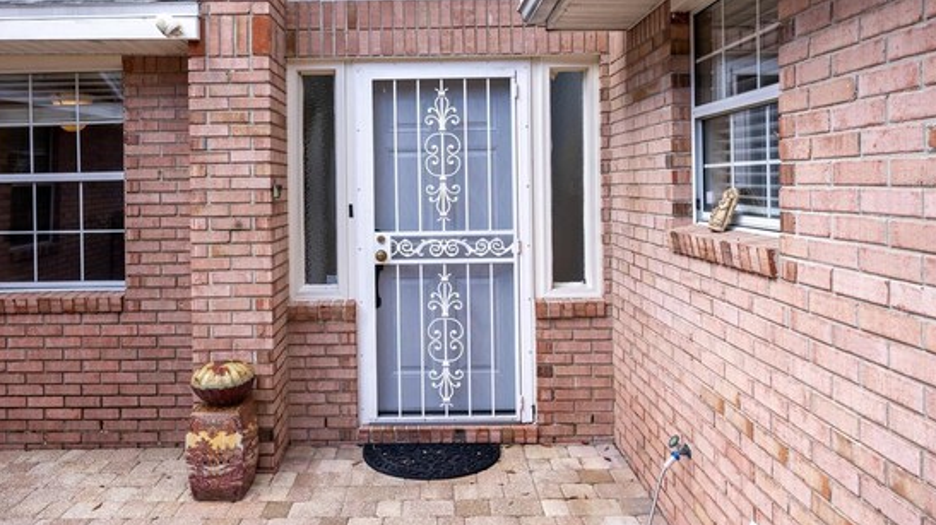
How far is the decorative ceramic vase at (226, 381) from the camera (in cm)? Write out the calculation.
Edge pixels: (190, 382), (253, 382)
Actual size ≈ 34.2 cm
Apparent size = 253 − 190 = 63 px
Focal length ≈ 630 px
Distance = focal length × actual size ÷ apparent size = 630 × 34.2 ÷ 63 = 342.0 cm
